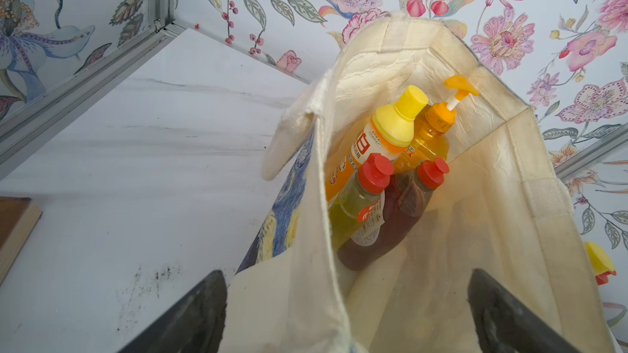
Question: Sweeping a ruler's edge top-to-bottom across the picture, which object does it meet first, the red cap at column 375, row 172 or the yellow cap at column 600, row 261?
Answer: The red cap

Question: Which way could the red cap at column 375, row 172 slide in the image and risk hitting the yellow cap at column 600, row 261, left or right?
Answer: Right

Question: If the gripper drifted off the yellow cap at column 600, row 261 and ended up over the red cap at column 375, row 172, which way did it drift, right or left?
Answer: Left

